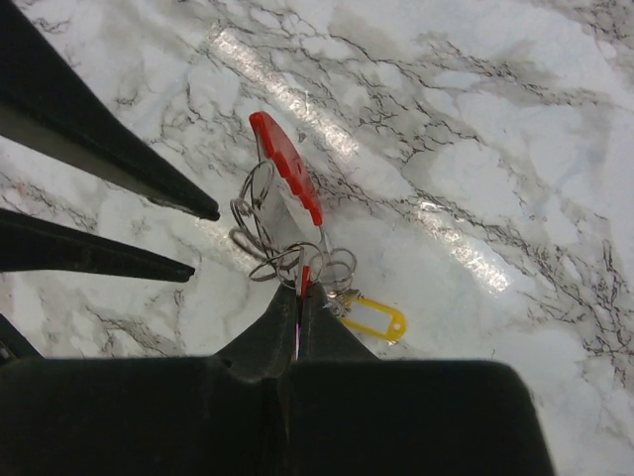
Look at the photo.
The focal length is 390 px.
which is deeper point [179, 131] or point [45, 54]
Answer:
point [179, 131]
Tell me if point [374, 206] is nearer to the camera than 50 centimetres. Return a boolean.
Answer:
true
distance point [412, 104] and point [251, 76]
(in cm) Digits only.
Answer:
11.5
